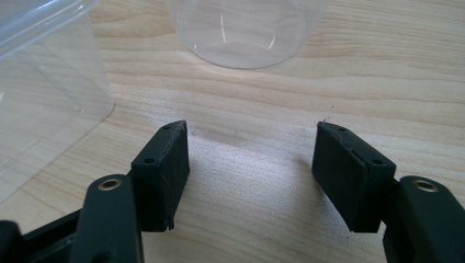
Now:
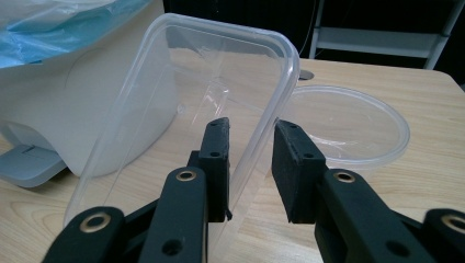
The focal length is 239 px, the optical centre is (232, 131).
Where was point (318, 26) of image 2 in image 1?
out of view
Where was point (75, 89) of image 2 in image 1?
out of view
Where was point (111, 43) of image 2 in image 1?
out of view
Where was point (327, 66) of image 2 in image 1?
out of view
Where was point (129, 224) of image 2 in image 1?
on the gripper
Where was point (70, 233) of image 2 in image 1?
on the gripper
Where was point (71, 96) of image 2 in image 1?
out of view
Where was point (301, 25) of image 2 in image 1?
out of view
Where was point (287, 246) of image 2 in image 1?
hidden
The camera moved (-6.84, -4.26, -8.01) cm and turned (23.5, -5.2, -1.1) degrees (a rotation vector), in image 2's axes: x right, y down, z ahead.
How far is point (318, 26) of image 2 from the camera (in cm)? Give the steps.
Match in image 1: out of view, so can't triangulate
Estimated depth ≈ 163.1 cm
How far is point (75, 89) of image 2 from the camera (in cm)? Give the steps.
Match in image 1: out of view, so can't triangulate
Estimated depth ≈ 19.3 cm
